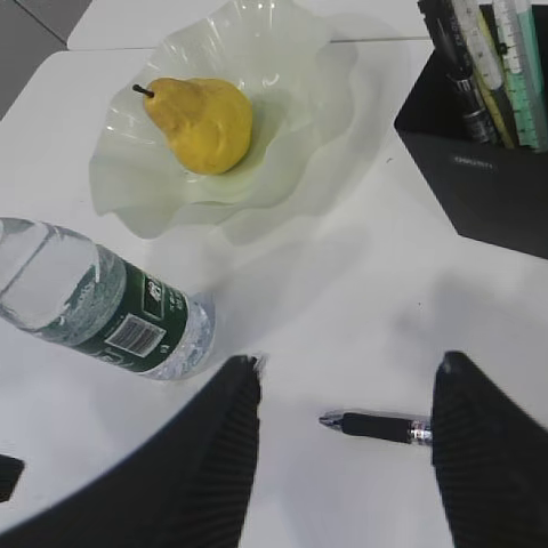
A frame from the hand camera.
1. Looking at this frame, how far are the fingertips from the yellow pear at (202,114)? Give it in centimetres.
My estimate: 33.2 centimetres.
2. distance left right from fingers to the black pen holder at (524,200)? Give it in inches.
For the black pen holder at (524,200): 3.3 inches to the right.
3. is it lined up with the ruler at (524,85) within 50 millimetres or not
No.
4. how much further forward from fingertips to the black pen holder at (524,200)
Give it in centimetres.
Something like 13.3 centimetres.
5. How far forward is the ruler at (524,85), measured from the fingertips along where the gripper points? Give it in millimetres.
165 millimetres along the approach axis.
